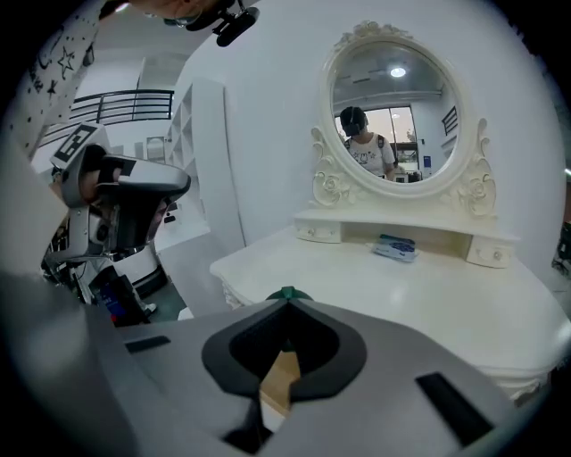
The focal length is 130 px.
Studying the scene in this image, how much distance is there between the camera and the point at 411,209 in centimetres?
32.7

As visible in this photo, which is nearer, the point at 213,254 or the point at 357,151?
the point at 357,151

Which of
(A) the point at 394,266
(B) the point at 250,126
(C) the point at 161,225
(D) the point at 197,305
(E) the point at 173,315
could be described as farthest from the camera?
(C) the point at 161,225

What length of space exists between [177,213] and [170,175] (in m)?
2.07

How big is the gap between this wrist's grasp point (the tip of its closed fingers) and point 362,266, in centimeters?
26.2

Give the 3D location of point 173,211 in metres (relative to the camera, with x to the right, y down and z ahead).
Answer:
(-1.583, -0.276, 1.549)

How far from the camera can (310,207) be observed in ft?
1.85

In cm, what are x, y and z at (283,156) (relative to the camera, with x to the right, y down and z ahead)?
(-1.9, -37.0, 61.5)

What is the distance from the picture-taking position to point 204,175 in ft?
2.51

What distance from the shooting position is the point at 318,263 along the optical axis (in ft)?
1.09

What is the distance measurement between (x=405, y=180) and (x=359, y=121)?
0.841ft

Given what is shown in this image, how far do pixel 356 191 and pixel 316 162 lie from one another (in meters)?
0.20

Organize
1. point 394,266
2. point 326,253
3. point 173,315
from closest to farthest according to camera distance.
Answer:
point 394,266 < point 326,253 < point 173,315

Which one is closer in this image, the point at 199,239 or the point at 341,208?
the point at 341,208

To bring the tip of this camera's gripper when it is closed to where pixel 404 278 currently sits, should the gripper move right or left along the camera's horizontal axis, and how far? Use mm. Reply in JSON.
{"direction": "right", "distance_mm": 250}

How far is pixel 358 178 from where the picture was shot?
1.334 ft

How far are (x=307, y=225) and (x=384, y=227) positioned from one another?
26.8cm

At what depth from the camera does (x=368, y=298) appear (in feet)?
0.65

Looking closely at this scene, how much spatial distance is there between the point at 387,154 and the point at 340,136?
0.17 m

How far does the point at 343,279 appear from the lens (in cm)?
25.9

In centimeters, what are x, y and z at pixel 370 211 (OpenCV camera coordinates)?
(27.7, -6.8, 40.3)

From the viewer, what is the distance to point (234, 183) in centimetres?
93.5

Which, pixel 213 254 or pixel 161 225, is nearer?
pixel 213 254

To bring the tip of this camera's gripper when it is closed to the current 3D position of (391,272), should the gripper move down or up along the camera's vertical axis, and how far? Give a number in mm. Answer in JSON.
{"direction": "down", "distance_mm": 37}

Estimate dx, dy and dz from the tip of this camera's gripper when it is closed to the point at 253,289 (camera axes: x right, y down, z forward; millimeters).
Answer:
(-62, 68, 158)

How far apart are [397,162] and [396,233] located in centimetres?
23.7

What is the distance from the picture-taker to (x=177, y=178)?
118 millimetres
